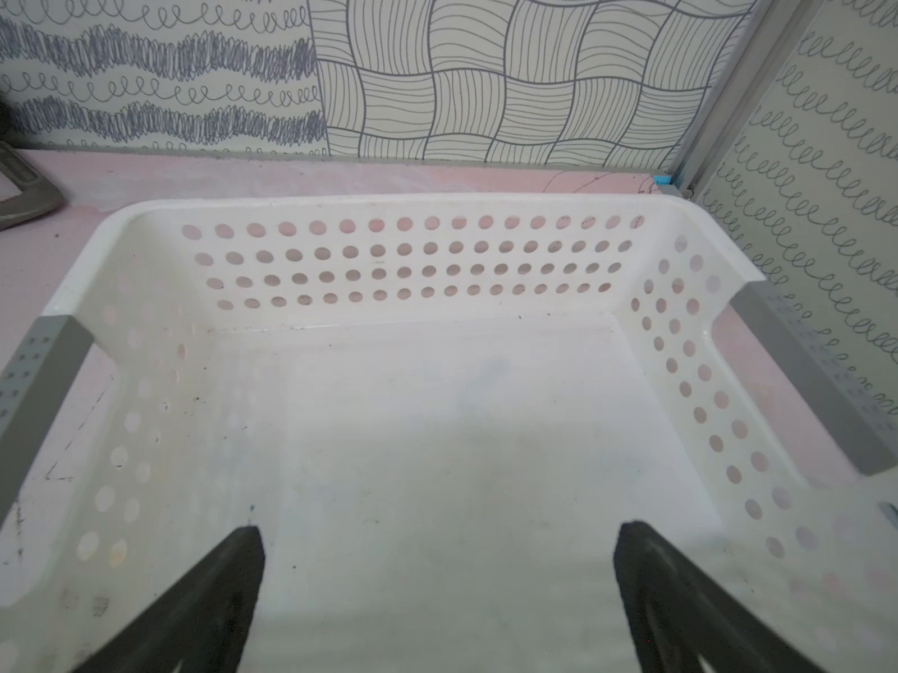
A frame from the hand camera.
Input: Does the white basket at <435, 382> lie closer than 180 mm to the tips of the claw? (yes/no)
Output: yes
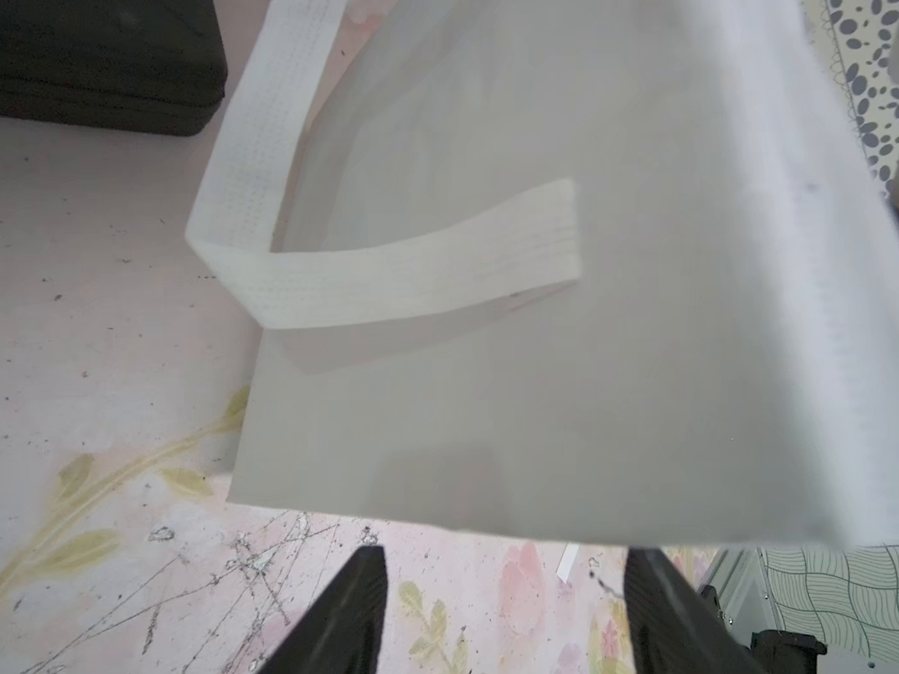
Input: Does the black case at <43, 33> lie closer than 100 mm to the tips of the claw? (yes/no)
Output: no
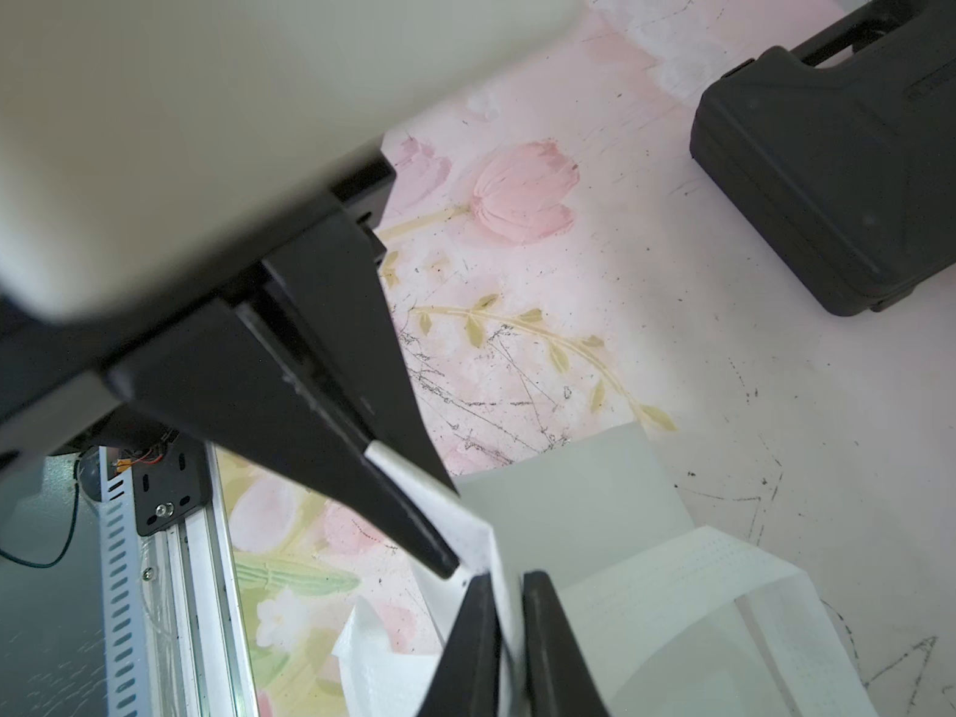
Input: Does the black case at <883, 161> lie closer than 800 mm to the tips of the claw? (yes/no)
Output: yes
